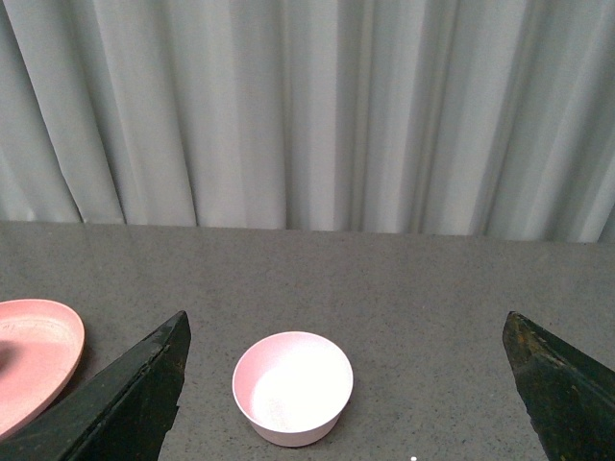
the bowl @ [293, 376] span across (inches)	4.7
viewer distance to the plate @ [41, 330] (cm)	49.3
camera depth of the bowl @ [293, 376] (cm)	43.6
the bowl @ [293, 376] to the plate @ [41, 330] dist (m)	0.337
